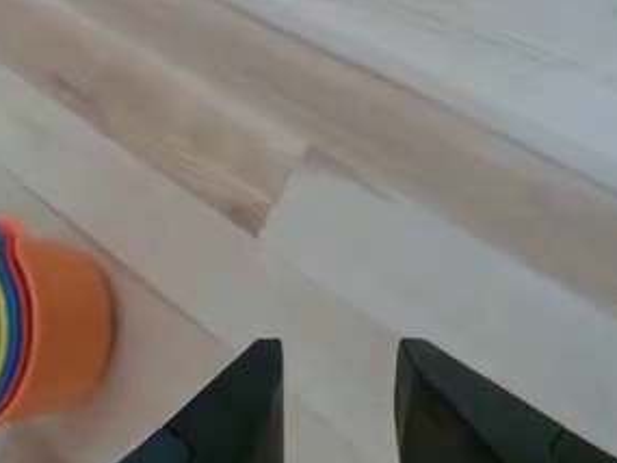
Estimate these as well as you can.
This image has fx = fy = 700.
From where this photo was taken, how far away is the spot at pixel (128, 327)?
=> 31.1 centimeters.
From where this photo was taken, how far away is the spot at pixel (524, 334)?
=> 23.6 centimeters.
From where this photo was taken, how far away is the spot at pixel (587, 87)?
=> 23.6 centimeters.
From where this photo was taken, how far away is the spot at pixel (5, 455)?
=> 33.8 centimeters.
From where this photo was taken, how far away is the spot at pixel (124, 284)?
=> 31.5 centimeters.
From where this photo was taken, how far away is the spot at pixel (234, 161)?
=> 29.5 centimeters.
